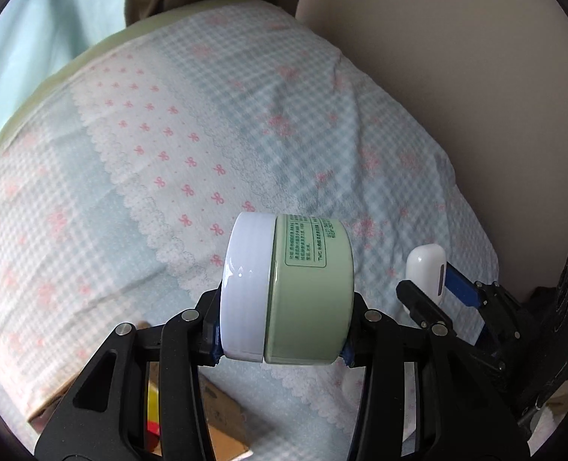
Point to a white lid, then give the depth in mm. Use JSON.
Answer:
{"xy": [247, 288], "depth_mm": 69}

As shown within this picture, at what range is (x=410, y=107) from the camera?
1.635 feet

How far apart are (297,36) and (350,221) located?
40.2cm

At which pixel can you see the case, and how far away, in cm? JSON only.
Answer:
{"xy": [425, 271], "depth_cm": 15.2}

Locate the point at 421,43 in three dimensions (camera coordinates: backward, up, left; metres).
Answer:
(-0.333, 0.433, -0.330)

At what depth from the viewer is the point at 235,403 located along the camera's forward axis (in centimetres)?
23.4

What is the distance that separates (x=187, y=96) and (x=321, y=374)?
17.45 inches

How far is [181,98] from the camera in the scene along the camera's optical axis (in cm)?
27.7

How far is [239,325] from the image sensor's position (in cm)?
6.8

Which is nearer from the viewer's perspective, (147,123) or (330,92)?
(147,123)

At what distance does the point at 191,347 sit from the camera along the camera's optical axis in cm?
6.5

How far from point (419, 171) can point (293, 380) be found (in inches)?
15.76

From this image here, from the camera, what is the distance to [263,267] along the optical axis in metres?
0.071

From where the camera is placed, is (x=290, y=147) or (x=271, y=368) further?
(x=290, y=147)

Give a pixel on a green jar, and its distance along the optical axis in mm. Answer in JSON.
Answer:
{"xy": [308, 288], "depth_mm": 69}

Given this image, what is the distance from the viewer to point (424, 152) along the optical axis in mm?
376

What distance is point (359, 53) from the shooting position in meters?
0.484

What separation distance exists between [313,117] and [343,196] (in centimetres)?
13.4

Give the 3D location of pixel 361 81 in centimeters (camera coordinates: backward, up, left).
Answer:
(-37.9, 30.0, -15.9)

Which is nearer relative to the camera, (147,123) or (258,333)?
(258,333)
